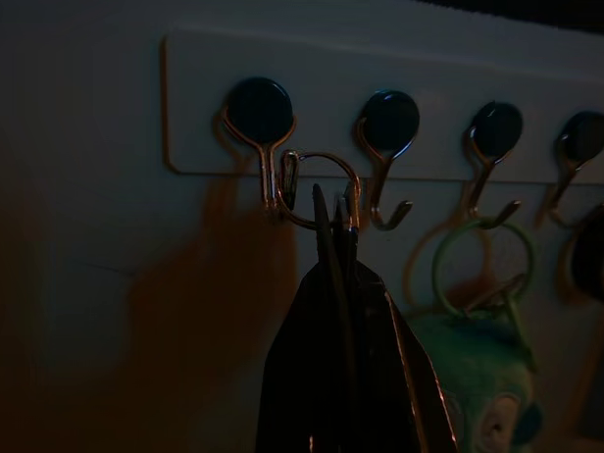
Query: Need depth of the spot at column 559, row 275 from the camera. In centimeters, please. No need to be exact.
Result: about 18 cm
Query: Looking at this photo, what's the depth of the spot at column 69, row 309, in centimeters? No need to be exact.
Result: about 12 cm
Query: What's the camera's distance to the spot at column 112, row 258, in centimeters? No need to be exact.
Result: about 12 cm
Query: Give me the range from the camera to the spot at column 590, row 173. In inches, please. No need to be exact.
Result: about 6 in
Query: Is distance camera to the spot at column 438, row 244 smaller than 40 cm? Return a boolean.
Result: true
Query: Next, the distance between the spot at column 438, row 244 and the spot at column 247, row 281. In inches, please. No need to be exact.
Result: about 3 in
